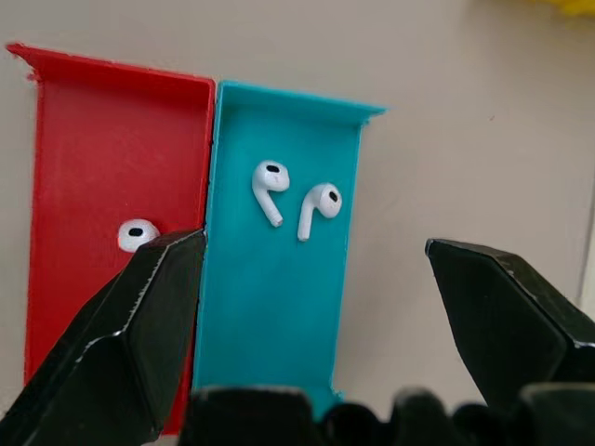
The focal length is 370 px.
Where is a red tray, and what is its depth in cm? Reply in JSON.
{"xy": [103, 159], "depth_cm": 15.9}
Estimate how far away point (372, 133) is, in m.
0.184
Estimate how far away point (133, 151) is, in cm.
16.1
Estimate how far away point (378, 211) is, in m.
0.187
